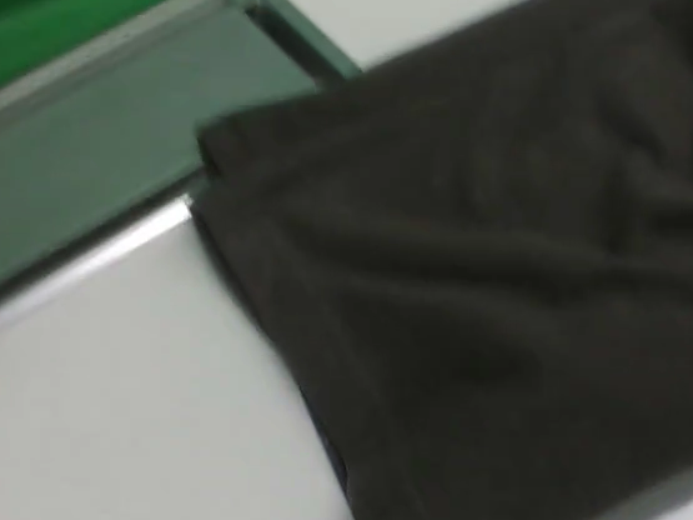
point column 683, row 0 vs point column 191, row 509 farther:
point column 683, row 0
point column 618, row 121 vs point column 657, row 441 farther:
point column 618, row 121
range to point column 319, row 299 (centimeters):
46.1
